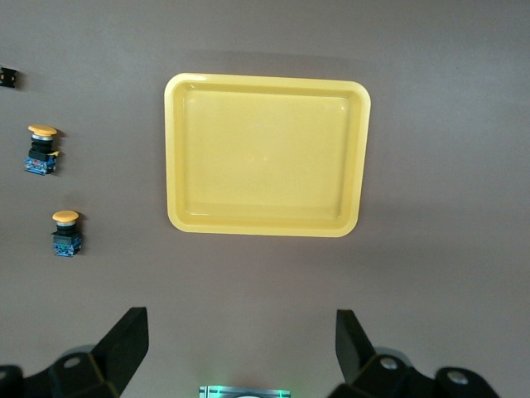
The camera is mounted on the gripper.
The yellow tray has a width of 33.0 cm.
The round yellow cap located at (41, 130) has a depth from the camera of 51.7 cm.
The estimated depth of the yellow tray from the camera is 56.1 cm.
